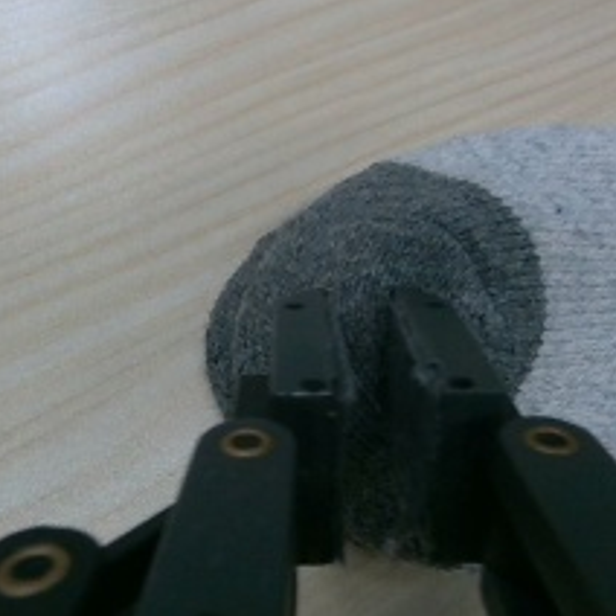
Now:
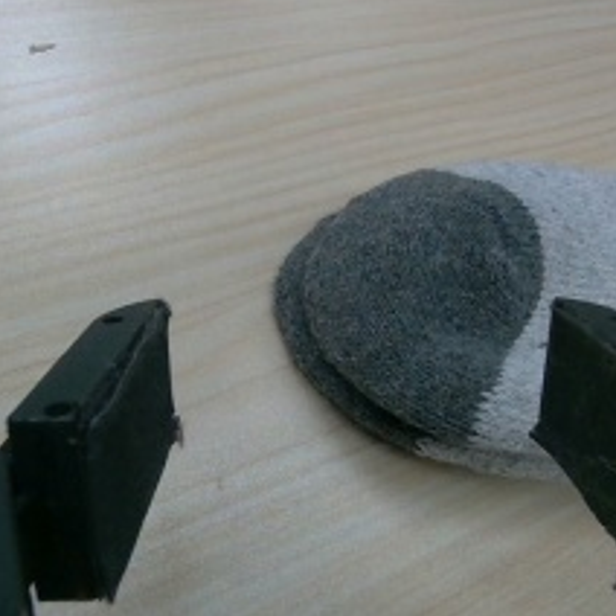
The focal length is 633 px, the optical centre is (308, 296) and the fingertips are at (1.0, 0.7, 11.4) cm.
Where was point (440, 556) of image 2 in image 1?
out of view
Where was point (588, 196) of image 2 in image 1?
[612, 168]
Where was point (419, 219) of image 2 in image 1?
[363, 261]
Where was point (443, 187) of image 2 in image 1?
[398, 203]
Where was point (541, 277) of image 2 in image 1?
[543, 314]
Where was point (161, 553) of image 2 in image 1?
out of view
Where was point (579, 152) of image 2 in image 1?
[599, 84]
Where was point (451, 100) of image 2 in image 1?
[430, 36]
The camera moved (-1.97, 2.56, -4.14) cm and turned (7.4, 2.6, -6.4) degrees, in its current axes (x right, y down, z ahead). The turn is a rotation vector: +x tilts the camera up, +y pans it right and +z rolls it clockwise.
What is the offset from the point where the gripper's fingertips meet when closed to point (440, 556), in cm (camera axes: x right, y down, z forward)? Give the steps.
In image 1: out of view, so can't triangulate
Depth ≈ 14.3 cm
Right of the camera = (x - centre x) × depth / focal length = (440 - 308) × 14.3 / 633 = 3.0 cm
Down from the camera = (y - centre y) × depth / focal length = (556 - 296) × 14.3 / 633 = 5.9 cm
Offset = (right, down, depth) - fingertips = (3.0, 5.9, 14.3) - (1.0, 0.7, 11.4) = (2.0, 5.2, 2.9) cm
Would closing now pinch that exact spot? no
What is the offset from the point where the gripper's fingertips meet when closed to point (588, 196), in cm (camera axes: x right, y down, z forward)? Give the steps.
In image 1: (612, 168)
Lens distortion: small
Without the rotation = (612, 168) rotated by (-7.4, -2.6, 6.4) degrees = (581, 285)
Disparity in y = 285 - 196 = 89 px
Pixels from centre = 285 - 296 = -11 px
Depth = (focal length × move down - pixels from centre × move ahead) / disparity = (633 × 2.56 - (-11) × (-4.14)) / 89 = (1620.48 - 45.54) / 89 = 1574.94 / 89 = 17.7 cm
Right of the camera = (x - centre x) × depth / focal length = (588 - 308) × 17.7 / 633 = 7.8 cm
Down from the camera = (y - centre y) × depth / focal length = (196 - 296) × 17.7 / 633 = -2.8 cm
Offset = (right, down, depth) - fingertips = (7.8, -2.8, 17.7) - (1.0, 0.7, 11.4) = (6.8, -3.5, 6.3) cm
Would closing now pinch that exact spot? no
